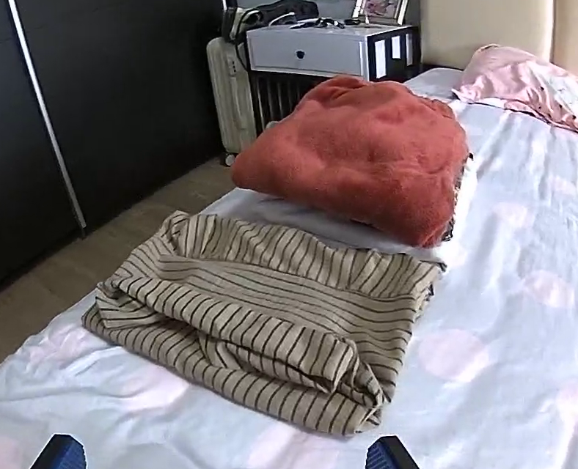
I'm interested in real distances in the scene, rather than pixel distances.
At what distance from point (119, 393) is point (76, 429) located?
55 mm

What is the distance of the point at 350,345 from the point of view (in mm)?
363

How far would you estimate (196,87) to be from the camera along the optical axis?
5.654 feet

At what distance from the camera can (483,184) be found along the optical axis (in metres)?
0.689

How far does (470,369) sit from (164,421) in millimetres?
281

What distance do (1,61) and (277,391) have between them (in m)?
1.269

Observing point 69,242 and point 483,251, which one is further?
point 69,242

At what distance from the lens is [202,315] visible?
400 millimetres

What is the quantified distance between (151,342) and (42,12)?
1.244 metres

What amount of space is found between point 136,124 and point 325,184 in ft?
4.110

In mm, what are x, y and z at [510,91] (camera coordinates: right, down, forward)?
(589, -397, 1060)

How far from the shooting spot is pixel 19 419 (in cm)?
35.5

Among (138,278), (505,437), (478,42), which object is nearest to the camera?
(505,437)

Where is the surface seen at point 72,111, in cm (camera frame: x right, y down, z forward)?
(-68.1, -42.9, 132.0)

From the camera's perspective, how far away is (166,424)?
352 millimetres

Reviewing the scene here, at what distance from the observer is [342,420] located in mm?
335

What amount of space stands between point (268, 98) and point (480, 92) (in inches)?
30.44

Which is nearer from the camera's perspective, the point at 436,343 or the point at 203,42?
the point at 436,343

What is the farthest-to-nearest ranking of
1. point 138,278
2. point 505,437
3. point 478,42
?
1. point 478,42
2. point 138,278
3. point 505,437

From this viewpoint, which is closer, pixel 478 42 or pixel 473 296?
pixel 473 296

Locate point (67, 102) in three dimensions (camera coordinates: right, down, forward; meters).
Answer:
(-0.689, -0.455, 1.296)

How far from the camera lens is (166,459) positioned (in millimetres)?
323

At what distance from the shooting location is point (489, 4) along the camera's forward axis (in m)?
1.205
